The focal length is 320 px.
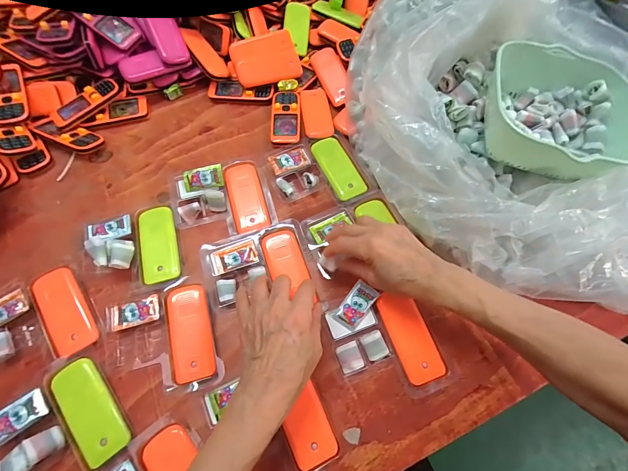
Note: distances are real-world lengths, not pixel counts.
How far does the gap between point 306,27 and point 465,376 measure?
0.601 metres

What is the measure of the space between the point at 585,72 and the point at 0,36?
0.819 metres

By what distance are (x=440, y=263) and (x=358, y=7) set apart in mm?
548

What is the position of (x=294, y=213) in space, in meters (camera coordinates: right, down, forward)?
(-0.027, -0.030, 0.440)

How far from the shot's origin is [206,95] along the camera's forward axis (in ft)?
1.731

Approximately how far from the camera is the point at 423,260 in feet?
1.029

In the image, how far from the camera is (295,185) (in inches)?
17.90

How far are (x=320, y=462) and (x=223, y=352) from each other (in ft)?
0.506

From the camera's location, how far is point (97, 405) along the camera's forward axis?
0.326 meters

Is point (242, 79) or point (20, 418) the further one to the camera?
point (242, 79)

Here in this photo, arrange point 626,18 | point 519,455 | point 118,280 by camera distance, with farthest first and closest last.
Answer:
point 519,455
point 626,18
point 118,280

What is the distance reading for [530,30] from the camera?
1.369ft

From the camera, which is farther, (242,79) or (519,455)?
(519,455)

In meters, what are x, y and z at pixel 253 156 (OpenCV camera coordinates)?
(-0.091, -0.119, 0.480)

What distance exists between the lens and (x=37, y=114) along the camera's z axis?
0.473 m

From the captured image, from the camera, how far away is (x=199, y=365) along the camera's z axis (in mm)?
346

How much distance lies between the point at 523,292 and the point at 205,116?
1.665 ft

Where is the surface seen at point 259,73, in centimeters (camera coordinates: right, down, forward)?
(-8.8, -26.4, 51.5)

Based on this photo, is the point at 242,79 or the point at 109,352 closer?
the point at 109,352

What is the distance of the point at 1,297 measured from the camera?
0.383 m

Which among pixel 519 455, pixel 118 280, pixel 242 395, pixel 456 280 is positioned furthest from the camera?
pixel 519 455

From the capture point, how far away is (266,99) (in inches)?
20.62

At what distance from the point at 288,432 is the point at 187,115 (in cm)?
47.4
